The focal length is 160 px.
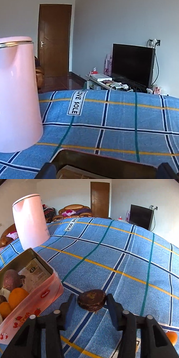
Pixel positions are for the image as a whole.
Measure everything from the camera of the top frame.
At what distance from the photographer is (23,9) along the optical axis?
3.504 metres

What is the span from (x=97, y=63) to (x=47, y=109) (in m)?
2.728

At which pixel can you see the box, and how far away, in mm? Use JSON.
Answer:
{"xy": [105, 159], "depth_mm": 207}

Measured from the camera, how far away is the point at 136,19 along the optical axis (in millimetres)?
1931

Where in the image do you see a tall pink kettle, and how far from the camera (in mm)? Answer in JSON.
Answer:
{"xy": [9, 92], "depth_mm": 256}

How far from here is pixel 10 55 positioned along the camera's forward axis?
24.0cm

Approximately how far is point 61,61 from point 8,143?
429.3 centimetres

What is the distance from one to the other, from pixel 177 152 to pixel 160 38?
1.610m

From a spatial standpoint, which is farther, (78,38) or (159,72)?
(78,38)

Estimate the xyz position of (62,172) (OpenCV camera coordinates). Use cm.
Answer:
(-4.5, 12.8, 22.3)

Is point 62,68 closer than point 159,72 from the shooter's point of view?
No

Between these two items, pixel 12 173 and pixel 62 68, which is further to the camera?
pixel 62 68

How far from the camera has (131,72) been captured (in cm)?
185.5

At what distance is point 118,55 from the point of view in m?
2.071

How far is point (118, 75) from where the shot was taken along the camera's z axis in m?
2.114

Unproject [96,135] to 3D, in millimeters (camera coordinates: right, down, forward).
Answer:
(15, 100, 338)

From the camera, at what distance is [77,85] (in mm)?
3681

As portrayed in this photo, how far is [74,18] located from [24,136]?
4419 millimetres

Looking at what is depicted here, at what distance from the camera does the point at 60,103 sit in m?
0.423
